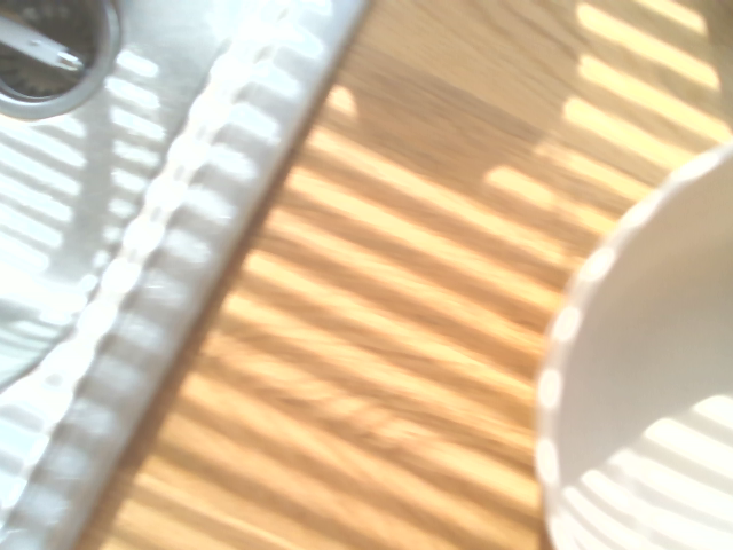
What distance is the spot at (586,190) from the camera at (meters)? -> 0.293 meters
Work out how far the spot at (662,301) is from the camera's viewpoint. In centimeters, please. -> 28.0 centimeters
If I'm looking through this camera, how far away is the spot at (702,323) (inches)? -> 11.3 inches
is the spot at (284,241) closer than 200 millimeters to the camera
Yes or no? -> no
